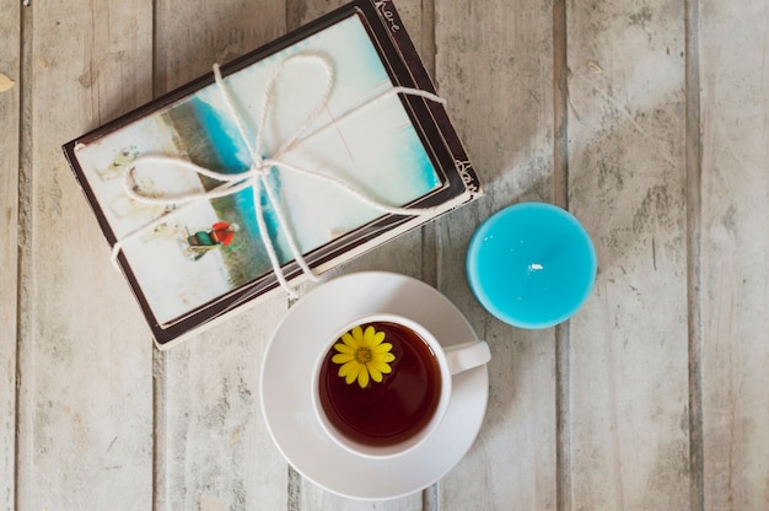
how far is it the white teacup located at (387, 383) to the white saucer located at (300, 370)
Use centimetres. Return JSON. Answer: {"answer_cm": 5.3}
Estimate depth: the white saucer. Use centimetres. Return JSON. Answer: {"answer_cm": 67.2}
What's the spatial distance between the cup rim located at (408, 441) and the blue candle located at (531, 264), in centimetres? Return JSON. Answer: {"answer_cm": 13.0}
